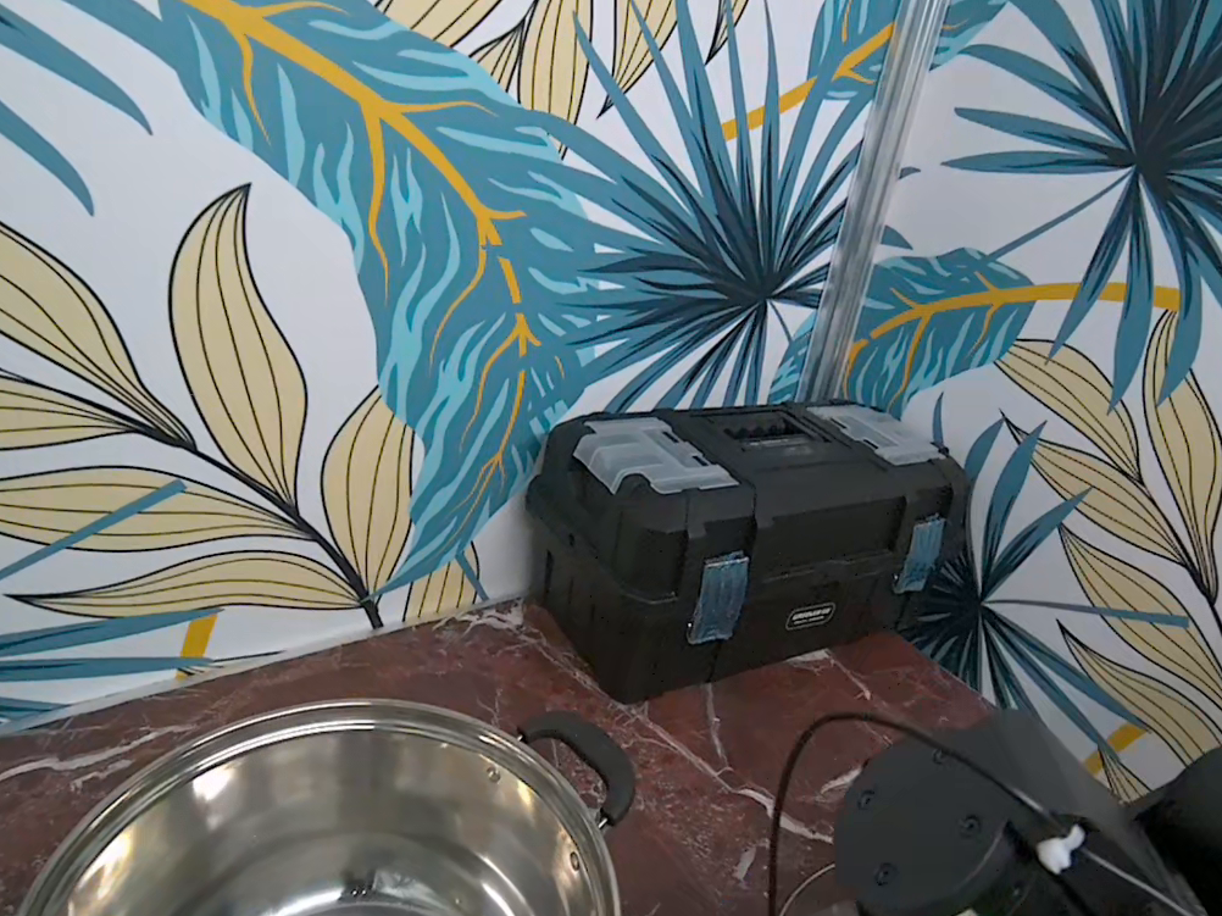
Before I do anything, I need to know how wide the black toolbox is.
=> ~22.9 centimeters
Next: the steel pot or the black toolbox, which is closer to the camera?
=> the steel pot
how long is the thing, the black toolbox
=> ~42.5 centimeters
